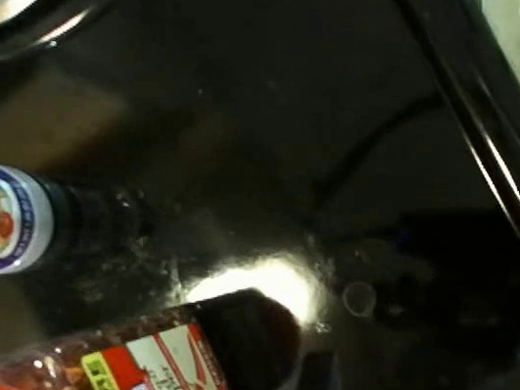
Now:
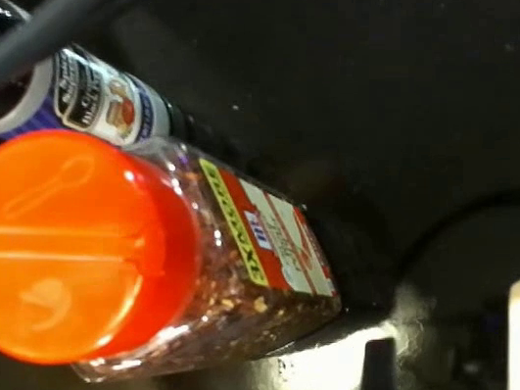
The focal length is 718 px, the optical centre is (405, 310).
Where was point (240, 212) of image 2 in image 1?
out of view
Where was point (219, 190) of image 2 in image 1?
[103, 386]
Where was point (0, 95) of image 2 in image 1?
out of view
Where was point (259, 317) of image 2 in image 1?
out of view
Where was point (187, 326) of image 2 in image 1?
out of view
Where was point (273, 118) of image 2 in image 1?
[166, 216]
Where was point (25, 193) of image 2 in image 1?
out of view
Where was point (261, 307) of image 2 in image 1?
out of view
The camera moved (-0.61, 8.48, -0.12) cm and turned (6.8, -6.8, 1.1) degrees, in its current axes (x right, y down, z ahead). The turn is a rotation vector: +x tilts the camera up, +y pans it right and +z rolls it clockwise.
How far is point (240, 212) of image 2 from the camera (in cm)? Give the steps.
Same point in image 1: out of view, so can't triangulate
Depth by eye: about 22.5 cm
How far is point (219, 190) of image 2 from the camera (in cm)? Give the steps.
Same point in image 1: (103, 386)
Lens distortion: small
With the camera's turn undone = (103, 386) rotated by (-6.8, 6.8, -1.1) degrees = (196, 474)
Shift in y = 474 - 190 = 284 px
Pixels from centre = 474 - 310 = 164 px
Depth = (focal length * move down - pixels from centre * move ahead) / shift = (718 * 8.48 - 164 * (-0.12)) / 284 = (6088.64 - (-19.68)) / 284 = 6108.32 / 284 = 21.5 cm
